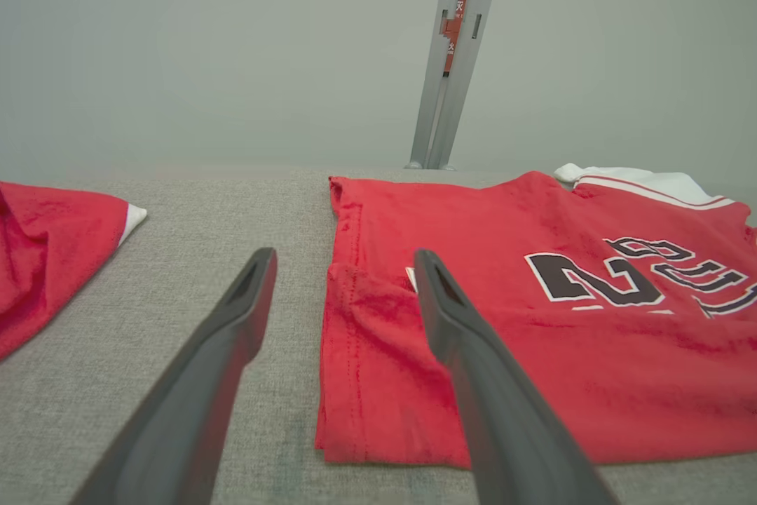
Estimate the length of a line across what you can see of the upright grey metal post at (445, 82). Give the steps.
True size: about 7.6 cm
Opposite edges: (425, 78), (467, 87)
Size in the image = sqrt((467 - 425)^2 + (87 - 78)^2) = 43 px
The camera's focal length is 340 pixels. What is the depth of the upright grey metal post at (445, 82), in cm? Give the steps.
Depth = focal length * true size / size in the image = 340 * 7.6 / 43 = 60.1 cm
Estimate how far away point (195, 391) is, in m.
0.063
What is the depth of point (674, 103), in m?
0.604
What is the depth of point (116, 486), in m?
0.048
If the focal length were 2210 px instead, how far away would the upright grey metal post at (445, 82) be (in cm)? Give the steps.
Depth = focal length * true size / size in the image = 2210 * 7.6 / 43 = 390.6 cm
